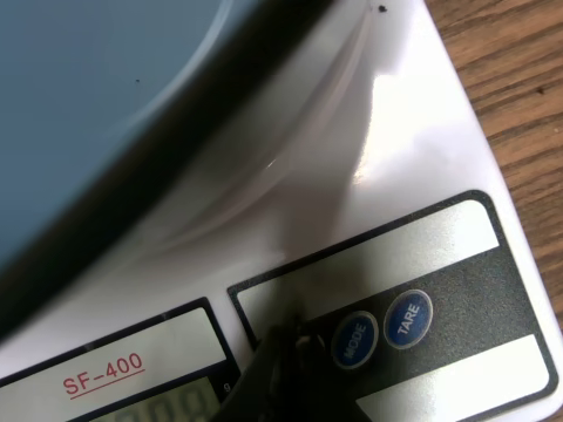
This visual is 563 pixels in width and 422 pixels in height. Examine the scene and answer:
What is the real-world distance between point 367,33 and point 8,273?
0.116 metres

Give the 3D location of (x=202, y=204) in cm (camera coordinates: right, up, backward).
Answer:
(-1.9, 0.2, -9.5)

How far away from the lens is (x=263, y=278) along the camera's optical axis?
0.096 meters

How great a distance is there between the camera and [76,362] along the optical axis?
0.102 metres

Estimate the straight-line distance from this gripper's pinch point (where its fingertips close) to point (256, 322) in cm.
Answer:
1.1

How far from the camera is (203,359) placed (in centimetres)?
9.9

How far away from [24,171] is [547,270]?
15.3 cm

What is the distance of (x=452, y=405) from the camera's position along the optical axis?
0.094 meters

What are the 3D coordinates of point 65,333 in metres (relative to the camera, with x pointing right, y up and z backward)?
(-0.057, -0.032, -0.102)

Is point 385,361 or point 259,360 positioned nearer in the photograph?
point 259,360

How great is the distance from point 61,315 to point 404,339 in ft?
0.293

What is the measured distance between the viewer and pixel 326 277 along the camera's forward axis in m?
0.095

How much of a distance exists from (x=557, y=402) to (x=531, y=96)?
84mm

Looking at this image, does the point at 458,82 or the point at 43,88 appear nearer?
the point at 458,82

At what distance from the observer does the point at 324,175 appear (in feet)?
0.310

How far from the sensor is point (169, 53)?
107 millimetres

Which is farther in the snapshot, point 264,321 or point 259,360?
point 264,321

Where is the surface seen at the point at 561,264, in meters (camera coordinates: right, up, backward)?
(0.081, -0.015, -0.106)

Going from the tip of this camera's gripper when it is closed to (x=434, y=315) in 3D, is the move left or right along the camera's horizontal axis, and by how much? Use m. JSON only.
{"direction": "right", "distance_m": 0.035}

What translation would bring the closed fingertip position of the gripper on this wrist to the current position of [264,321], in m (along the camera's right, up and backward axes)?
(-0.007, 0.006, -0.002)

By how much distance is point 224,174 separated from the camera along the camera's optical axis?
0.310 feet

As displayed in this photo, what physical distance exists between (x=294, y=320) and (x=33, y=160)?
86 mm

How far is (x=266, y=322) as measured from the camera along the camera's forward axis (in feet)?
0.318

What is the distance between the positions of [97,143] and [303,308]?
0.239 feet
